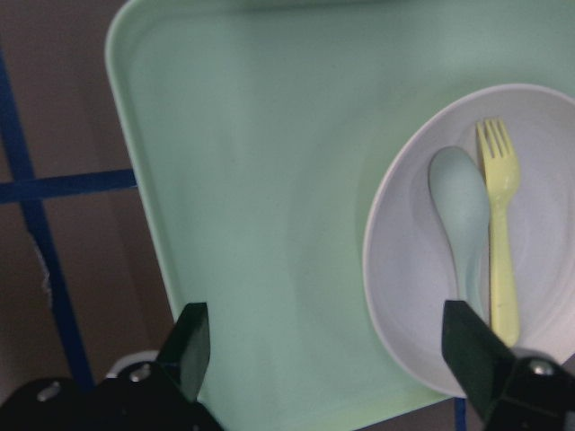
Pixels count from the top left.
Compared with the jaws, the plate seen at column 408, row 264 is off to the right.
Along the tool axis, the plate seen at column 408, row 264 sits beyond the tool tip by 11 cm.
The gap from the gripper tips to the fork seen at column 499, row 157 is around 17 cm.
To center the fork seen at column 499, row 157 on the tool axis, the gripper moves 11 cm to the right and 5 cm up.
